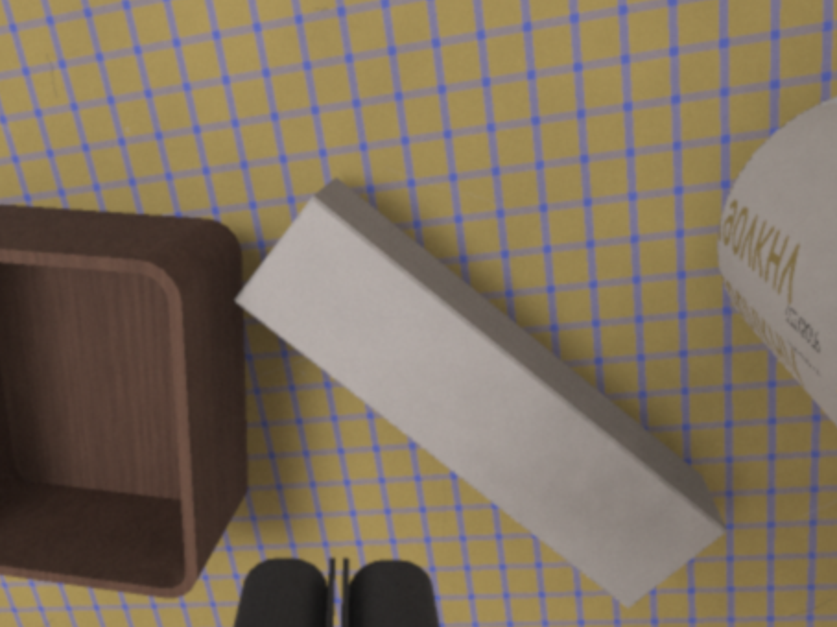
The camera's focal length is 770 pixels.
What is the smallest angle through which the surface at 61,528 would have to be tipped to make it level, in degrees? 90
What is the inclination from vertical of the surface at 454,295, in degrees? 0
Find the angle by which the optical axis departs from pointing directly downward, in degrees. 20
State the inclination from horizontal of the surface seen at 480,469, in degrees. 0
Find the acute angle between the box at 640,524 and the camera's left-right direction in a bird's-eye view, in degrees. 39
